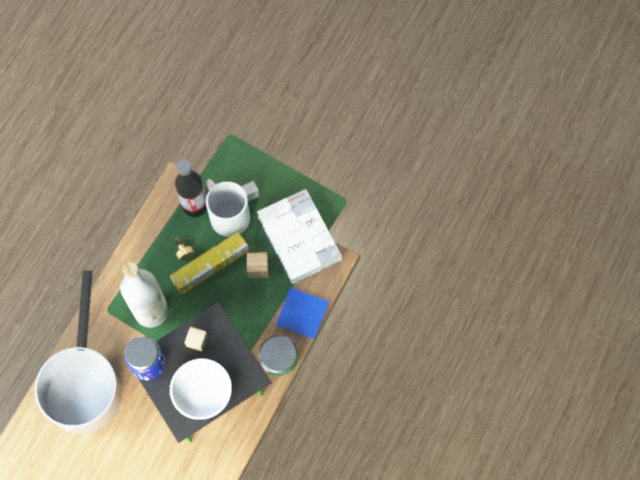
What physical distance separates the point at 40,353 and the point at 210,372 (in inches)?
51.39

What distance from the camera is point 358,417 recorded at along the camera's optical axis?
341.2cm

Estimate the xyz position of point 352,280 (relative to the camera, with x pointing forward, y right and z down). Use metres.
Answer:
(3.555, 0.102, 0.127)

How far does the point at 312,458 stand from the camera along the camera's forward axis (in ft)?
11.06

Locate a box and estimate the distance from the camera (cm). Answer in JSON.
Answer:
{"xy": [209, 263], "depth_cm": 253.5}

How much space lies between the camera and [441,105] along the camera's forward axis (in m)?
3.75

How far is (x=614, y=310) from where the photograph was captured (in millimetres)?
3521

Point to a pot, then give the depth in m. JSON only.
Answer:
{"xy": [79, 380], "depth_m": 2.489}

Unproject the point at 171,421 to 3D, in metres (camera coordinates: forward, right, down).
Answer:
(2.313, -0.302, 0.369)

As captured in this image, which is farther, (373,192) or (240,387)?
(373,192)

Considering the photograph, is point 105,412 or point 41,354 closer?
point 105,412

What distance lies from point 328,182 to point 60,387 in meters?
1.42

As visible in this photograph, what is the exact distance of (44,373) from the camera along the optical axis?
2.43 m

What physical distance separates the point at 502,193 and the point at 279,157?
728 millimetres

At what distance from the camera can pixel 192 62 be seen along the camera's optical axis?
380.9 cm

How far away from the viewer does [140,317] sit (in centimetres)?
246.1

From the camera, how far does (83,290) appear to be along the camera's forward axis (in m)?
2.44

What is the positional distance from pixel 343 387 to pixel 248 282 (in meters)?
0.97

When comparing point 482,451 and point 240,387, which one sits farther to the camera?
point 482,451
